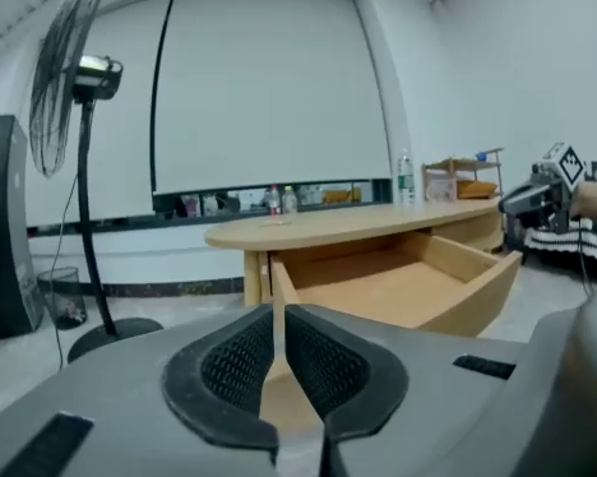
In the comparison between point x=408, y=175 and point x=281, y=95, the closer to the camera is point x=408, y=175.
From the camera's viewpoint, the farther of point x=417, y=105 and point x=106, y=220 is point x=417, y=105.
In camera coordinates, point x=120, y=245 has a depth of 34.5 in.
